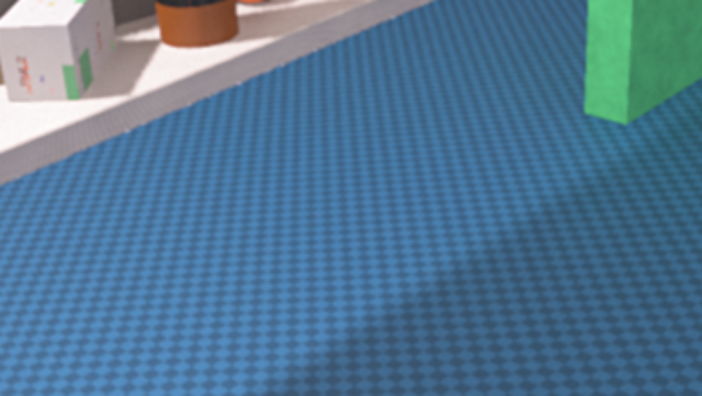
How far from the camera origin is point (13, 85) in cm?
92.8

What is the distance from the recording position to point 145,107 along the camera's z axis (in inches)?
37.32

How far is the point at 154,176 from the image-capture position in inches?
112.18

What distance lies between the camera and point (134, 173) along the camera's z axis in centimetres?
287.3

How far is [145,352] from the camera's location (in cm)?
218.9
